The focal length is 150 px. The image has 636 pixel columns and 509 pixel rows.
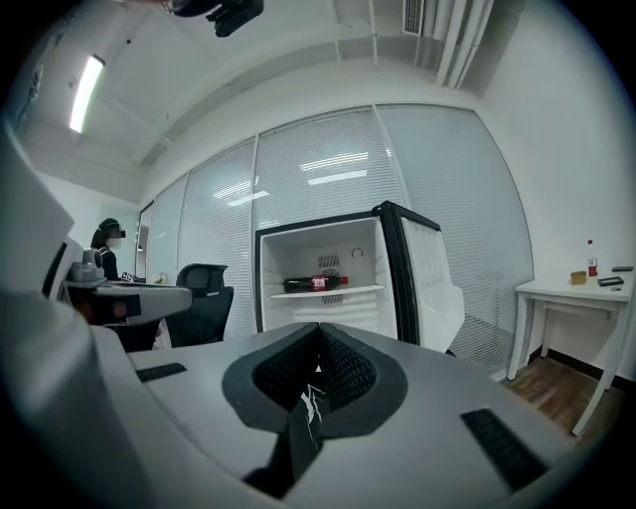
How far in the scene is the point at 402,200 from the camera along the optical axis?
0.834m

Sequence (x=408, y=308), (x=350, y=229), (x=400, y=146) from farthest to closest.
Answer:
(x=400, y=146) > (x=350, y=229) > (x=408, y=308)

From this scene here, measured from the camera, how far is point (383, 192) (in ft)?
2.864

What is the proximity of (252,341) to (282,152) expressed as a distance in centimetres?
138.4

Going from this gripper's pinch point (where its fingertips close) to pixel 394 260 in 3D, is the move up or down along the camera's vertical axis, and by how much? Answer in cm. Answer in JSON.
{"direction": "up", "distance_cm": 2.9}

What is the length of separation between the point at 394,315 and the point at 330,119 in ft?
4.793

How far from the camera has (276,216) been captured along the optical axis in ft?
3.470

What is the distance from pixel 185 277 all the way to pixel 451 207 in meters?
1.630

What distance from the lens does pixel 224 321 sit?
93.9 centimetres

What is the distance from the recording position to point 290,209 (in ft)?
3.391

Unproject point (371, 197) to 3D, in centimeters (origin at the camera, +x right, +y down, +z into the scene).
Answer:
(34.0, -34.3, 89.2)

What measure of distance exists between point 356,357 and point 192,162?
2457 millimetres

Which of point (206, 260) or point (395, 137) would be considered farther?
point (206, 260)

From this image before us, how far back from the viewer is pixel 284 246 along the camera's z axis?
0.590 m

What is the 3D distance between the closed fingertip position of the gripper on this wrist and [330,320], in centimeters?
53.1

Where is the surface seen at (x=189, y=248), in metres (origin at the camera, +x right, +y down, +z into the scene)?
(-1.355, -0.035, 1.306)

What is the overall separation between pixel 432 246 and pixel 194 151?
2.649 metres

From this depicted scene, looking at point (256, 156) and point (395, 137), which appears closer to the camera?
point (395, 137)

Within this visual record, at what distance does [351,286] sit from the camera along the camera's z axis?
0.586m

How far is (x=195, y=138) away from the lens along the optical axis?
4.874 ft

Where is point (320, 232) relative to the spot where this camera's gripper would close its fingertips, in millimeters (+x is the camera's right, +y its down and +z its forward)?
(17, -115, 375)

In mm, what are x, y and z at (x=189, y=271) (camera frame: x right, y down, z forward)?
(-702, 113, 673)

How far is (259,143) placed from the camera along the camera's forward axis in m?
1.197

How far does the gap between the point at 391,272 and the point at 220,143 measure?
2.068 meters

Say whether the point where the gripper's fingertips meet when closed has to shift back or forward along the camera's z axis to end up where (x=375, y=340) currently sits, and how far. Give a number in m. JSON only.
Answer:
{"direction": "back", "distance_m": 0.028}

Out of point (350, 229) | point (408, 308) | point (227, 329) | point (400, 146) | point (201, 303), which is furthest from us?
point (227, 329)

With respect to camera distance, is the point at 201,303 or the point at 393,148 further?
the point at 393,148
